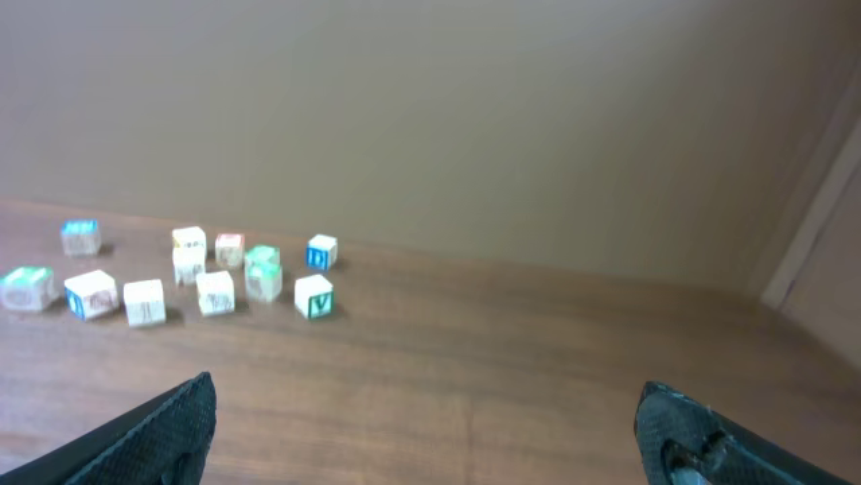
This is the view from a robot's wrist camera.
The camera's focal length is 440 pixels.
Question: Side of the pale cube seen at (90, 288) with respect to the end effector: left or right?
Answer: left

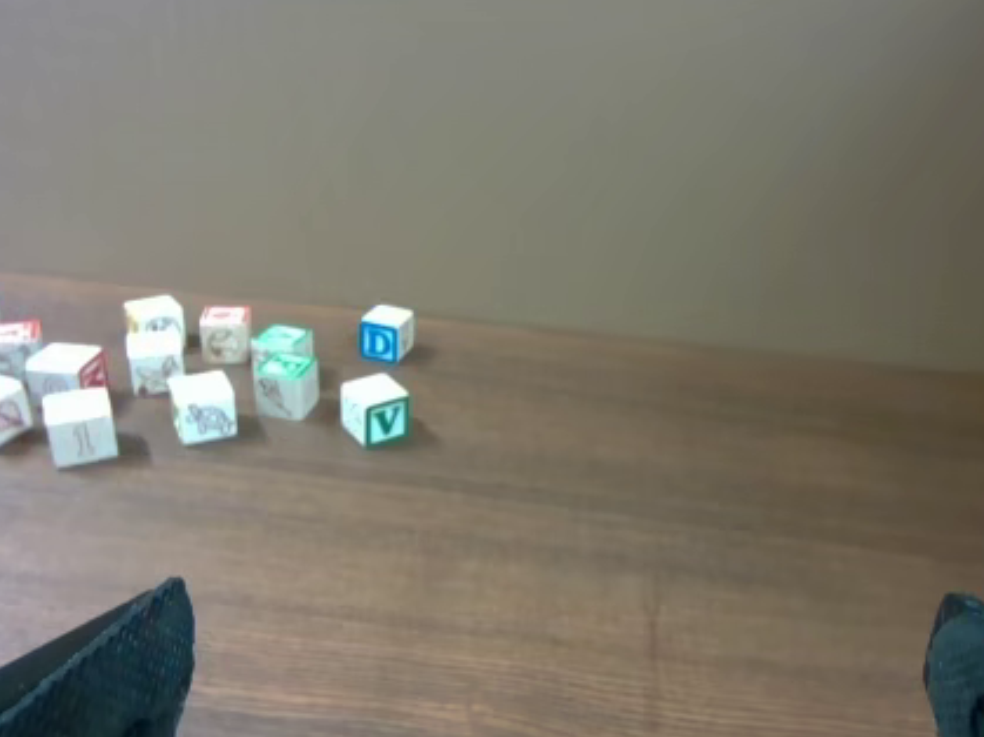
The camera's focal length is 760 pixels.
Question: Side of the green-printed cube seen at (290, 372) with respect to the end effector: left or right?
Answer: left

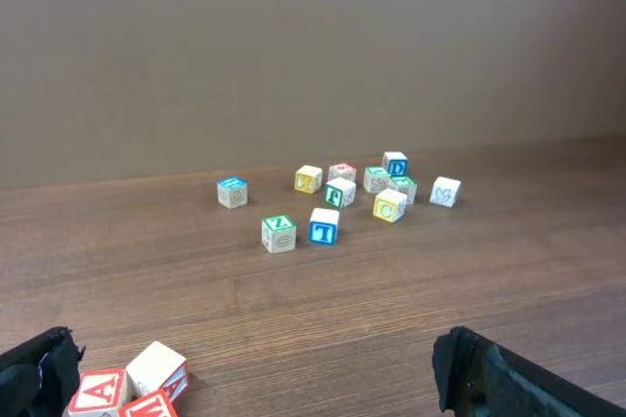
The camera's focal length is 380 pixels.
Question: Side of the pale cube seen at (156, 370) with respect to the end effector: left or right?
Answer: left

